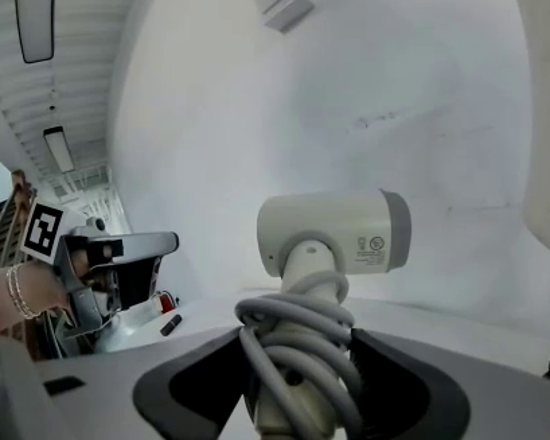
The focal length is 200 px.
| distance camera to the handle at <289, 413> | 2.6 inches. |
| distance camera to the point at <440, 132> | 7.8 inches. |
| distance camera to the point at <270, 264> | 5.8 inches. |
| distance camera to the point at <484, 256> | 7.4 inches. |
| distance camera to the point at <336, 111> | 11.4 inches. |
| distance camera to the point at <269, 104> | 14.8 inches. |
